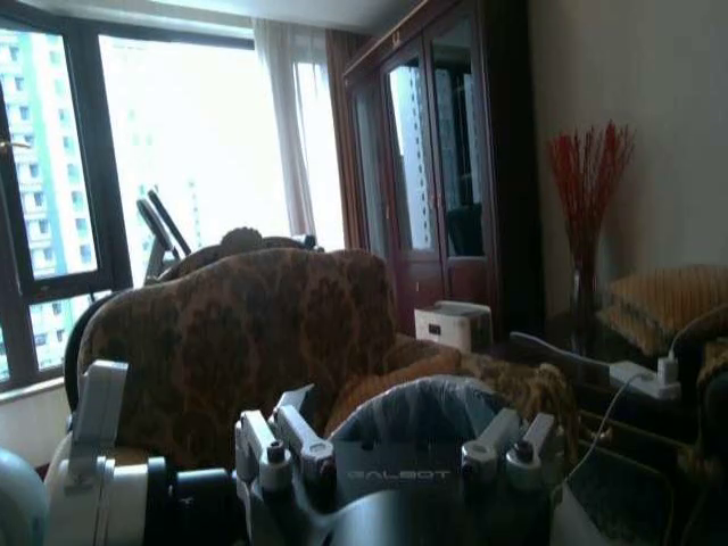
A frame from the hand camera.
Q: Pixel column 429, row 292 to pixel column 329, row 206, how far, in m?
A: 1.39m
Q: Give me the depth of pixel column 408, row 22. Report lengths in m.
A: 2.49m
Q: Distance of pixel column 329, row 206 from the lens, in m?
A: 3.58m
